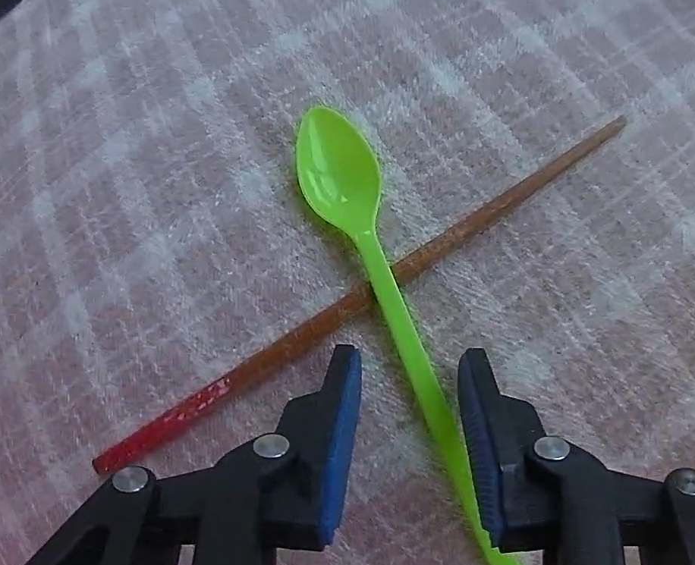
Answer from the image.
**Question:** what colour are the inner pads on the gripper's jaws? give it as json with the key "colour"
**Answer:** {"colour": "blue"}

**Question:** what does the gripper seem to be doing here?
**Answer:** reaching to pick up the spoon

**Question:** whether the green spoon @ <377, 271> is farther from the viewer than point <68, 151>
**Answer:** no

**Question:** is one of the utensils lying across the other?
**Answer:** yes, the two utensils cross each other.

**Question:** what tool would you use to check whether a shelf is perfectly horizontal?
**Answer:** a spirit level

